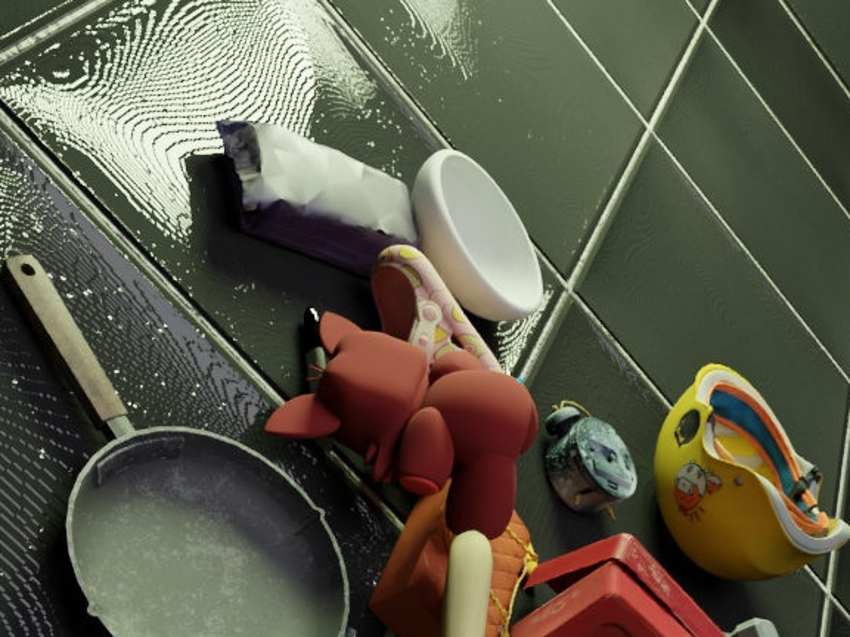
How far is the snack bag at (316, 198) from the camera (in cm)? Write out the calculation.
Edges: (226, 156), (416, 228)
Physical size ≈ 17.7 cm
Apparent size = √((416 − 226)² + (228 − 156)²) = 203 px
Focal length ≈ 1350 px
Depth = focal length × physical size / apparent size = 1350 × 17.7 / 203 = 117.7 cm
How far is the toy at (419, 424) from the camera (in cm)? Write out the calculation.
Edges: (288, 400), (512, 517)
Physical size ≈ 20.0 cm
Apparent size = √((512 − 288)² + (517 − 400)²) = 253 px
Depth = focal length × physical size / apparent size = 1350 × 20.0 / 253 = 106.7 cm
